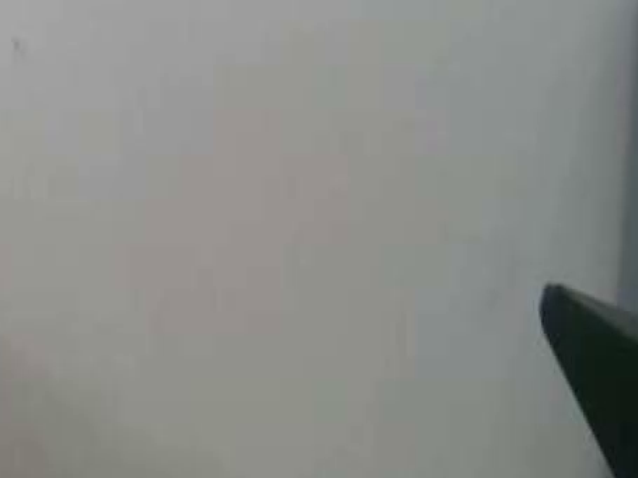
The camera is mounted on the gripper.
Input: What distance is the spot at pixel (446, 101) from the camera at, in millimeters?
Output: 756 millimeters.
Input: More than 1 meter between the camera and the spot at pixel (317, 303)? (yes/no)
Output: No.
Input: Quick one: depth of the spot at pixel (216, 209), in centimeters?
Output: It's 71.5 centimeters away.
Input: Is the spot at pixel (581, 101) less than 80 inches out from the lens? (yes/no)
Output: Yes.
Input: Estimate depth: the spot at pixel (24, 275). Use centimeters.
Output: 67.5 centimeters or so.
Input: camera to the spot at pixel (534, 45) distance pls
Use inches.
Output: The camera is 30.2 inches from the spot at pixel (534, 45).
